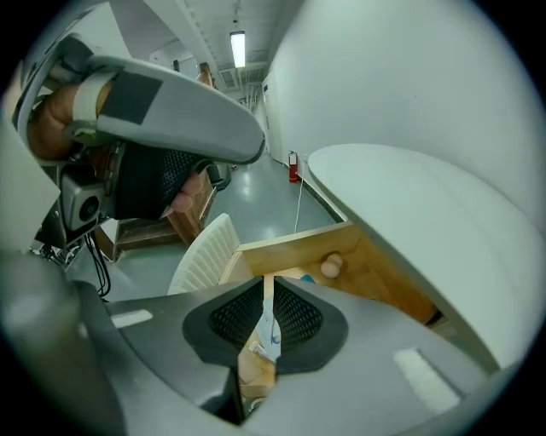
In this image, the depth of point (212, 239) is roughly 16.1 centimeters.
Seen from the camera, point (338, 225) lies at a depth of 23.9 centimeters.
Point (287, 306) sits 8.1 centimeters from the camera.
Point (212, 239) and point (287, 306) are 12.5 centimeters apart.
